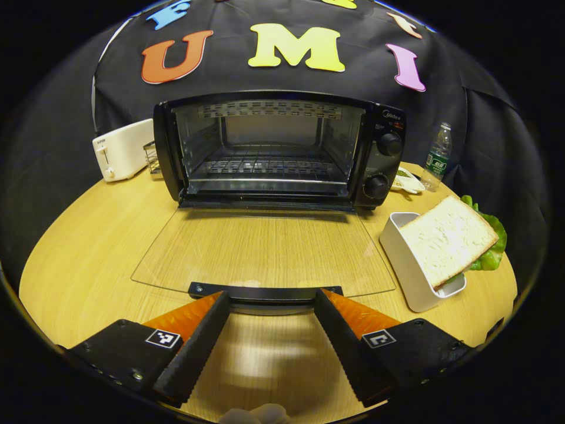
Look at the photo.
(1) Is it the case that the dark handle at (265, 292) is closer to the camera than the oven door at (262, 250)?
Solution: yes
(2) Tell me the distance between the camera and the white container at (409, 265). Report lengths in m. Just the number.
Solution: 0.165
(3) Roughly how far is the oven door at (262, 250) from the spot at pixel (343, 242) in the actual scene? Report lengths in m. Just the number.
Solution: 0.108
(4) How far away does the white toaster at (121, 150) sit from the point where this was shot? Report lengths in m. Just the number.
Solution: 0.303
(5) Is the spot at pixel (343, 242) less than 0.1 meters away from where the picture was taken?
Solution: no
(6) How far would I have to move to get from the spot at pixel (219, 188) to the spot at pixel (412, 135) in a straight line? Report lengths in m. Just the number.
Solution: 0.760
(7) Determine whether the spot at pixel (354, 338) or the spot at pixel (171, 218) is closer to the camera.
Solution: spot at pixel (354, 338)
